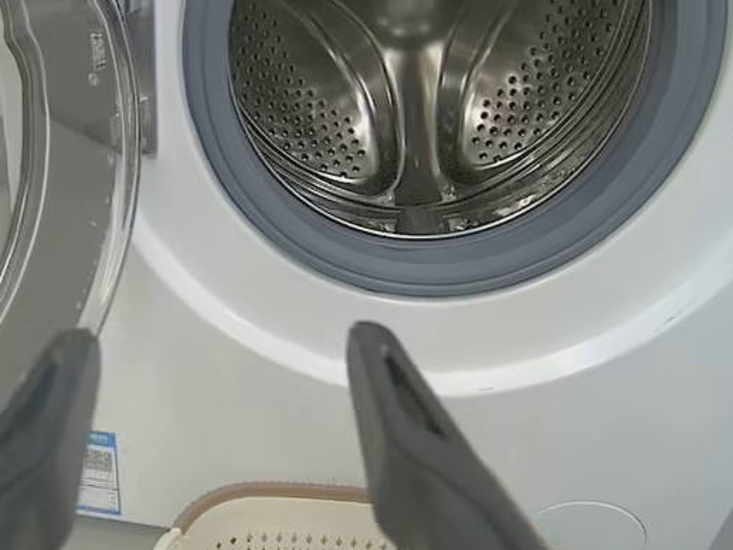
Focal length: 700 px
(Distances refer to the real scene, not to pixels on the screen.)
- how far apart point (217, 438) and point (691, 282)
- Going straight from point (217, 438) to point (691, 282) covers 36.4 centimeters.
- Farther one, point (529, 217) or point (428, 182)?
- In this photo, of point (529, 217) and point (428, 182), the more distant one is point (428, 182).
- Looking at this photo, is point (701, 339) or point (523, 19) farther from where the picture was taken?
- Of point (701, 339) and point (523, 19), the one with the larger depth is point (523, 19).
